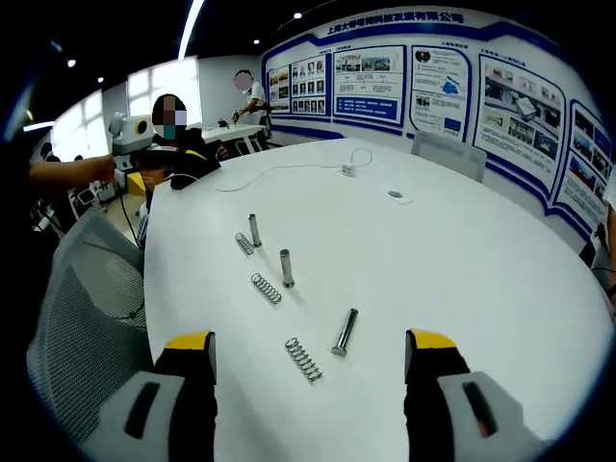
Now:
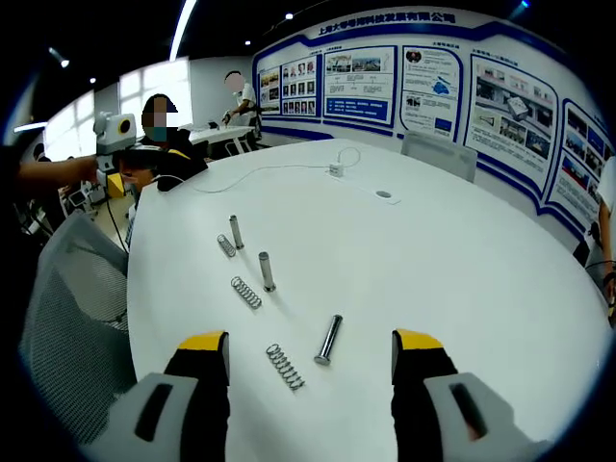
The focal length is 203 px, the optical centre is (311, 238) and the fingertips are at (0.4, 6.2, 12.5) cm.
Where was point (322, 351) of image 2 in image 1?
[339, 342]
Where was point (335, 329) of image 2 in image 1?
[351, 322]
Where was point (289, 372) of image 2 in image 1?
[307, 364]
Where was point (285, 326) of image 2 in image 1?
[304, 320]
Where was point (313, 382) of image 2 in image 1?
[330, 373]
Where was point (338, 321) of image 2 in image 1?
[354, 315]
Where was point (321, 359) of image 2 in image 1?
[338, 350]
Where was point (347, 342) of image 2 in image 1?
[363, 335]
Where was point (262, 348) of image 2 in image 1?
[281, 342]
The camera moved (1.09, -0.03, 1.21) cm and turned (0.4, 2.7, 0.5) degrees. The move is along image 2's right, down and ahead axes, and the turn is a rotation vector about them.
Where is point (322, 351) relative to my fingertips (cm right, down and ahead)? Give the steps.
In image 1: (339, 342)
Lens distortion: too large to triangulate
Estimated depth ≈ 17.7 cm
Right of the camera ≈ 1.1 cm
Down from the camera ≈ 11.1 cm
Offset = (right, down, depth) - fingertips = (1.1, 11.1, 17.7) - (0.4, 6.2, 12.5) = (0.7, 4.9, 5.2) cm
Between the fingers? no
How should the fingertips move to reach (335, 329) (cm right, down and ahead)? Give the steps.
In image 1: (351, 322)
Lens distortion: small
With the camera's turn undone = (351, 322) rotated by (-0.4, -2.7, -0.5) degrees = (342, 323)
Parallax in x = 342 - 335 = 7 px, too small to triangulate
Estimated depth ≈ 20.1 cm
Right of the camera ≈ 2.5 cm
Down from the camera ≈ 9.7 cm
Offset = (right, down, depth) - fingertips = (2.5, 9.7, 20.1) - (0.4, 6.2, 12.5) = (2.1, 3.5, 7.6) cm
Between the fingers? no
